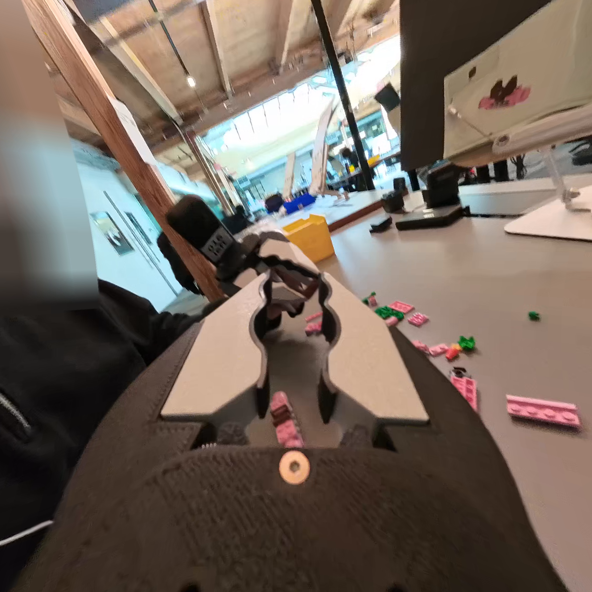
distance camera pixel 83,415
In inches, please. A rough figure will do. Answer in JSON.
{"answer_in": 10}

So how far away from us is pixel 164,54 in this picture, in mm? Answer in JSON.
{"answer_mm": 3642}

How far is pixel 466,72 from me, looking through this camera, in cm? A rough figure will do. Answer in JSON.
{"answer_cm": 31}

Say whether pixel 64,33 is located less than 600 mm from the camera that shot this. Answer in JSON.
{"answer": false}

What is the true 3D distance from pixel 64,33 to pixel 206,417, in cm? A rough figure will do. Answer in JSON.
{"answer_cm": 241}

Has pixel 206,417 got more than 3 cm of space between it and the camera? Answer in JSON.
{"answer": true}

